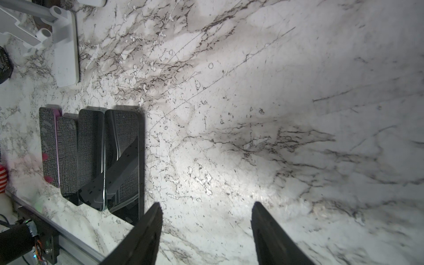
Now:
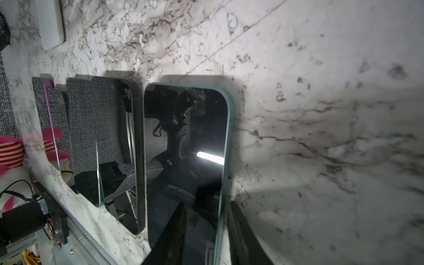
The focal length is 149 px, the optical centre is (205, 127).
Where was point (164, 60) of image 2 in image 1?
[160, 101]
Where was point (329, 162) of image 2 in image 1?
[245, 152]
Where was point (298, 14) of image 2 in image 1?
[225, 85]
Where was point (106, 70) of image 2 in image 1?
[116, 104]
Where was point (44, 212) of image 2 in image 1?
[33, 235]
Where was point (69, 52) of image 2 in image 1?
[82, 90]
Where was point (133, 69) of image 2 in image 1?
[138, 105]
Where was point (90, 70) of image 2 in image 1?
[101, 104]
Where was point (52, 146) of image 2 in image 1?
[55, 165]
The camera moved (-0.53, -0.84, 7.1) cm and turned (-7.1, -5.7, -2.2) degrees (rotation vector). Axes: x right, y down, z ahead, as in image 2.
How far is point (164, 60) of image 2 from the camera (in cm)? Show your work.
Match in image 1: (160, 101)
Lens distortion: small, but non-square pixels can throw off triangulation
Depth ≈ 10.8 cm
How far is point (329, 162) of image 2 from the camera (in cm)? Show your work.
Match in image 1: (245, 152)
Lens distortion: small
With the camera's turn undone = (245, 152) rotated by (7.1, 5.7, 2.2) degrees = (260, 136)
Shift in x = 260 - 329 = -69 px
Pixels from centre = 260 - 205 = 55 px
Depth = (focal length · move right - pixels from centre · move ahead) / shift = (149 · (-0.53) - 55 · 7.1) / (-69) = (-78.97 - 390.5) / (-69) = -469.47 / (-69) = 6.8 cm
